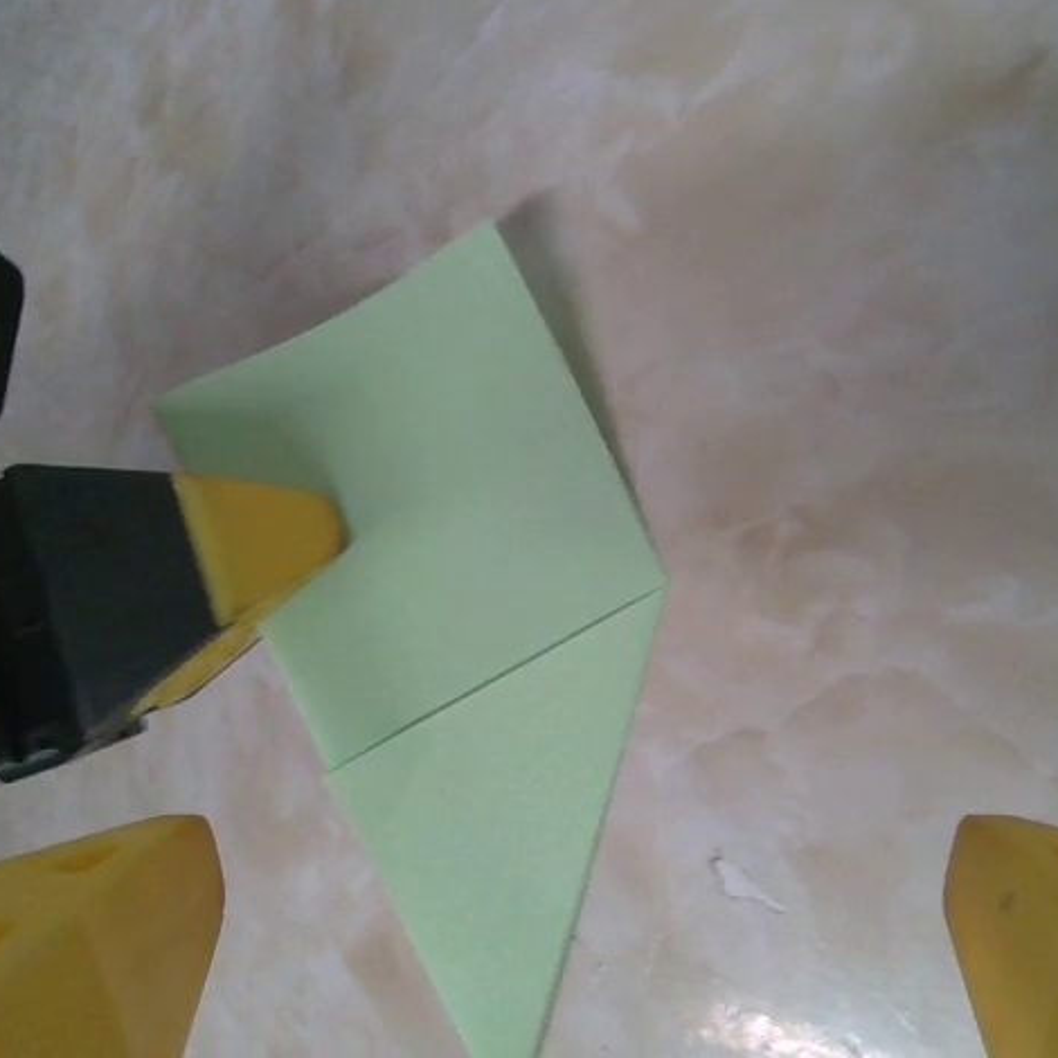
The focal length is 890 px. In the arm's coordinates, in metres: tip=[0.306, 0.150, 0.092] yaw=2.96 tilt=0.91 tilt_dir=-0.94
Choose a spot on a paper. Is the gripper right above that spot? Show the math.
Paper: pixel (446, 496)
Spot straight below the gripper: (908, 770)
Offset right in the picture ≈ -0.106 m
Offset up in the picture ≈ 0.058 m
Picture right, in the arm's axes = (cos(yaw), sin(yaw)) = (cos(2.96), sin(2.96)) = (-0.984, 0.181)
Picture up, in the arm's axes = (-sin(yaw), cos(yaw)) = (-0.181, -0.984)
Move = offset right × picture right + offset up × picture up = -0.106 × (-0.984, 0.181) + 0.058 × (-0.181, -0.984) = (0.094, -0.076) m
New position = tip + move = (0.306, 0.150) + (0.094, -0.076) = (0.400, 0.074) m
Distance to move = √(0.094² + (-0.076)²) = 0.121 m
Lined up (within 0.02 m)? 0.121 ≥ 0.02, so no
